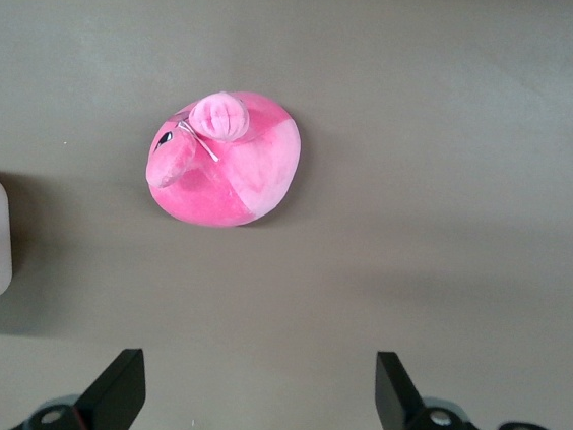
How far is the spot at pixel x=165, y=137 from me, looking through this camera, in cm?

37.6cm

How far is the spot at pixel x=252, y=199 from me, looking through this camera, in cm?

43.5cm

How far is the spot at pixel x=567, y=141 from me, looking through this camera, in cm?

52.0cm

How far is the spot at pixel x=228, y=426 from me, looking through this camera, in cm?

63.7cm

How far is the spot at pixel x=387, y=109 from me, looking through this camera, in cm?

51.9cm

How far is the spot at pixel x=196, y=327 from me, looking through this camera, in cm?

60.0cm

